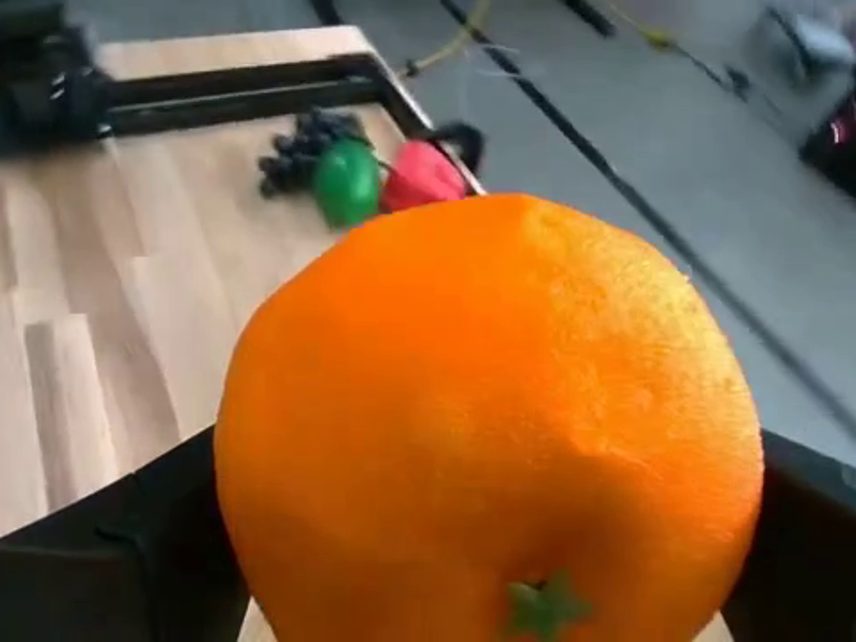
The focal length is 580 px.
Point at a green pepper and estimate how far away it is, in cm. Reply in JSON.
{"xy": [348, 179], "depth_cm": 55.0}
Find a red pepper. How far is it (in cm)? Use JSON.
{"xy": [425, 173], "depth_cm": 57.1}
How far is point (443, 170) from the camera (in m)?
0.58
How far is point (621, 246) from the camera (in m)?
0.08
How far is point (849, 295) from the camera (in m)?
2.04
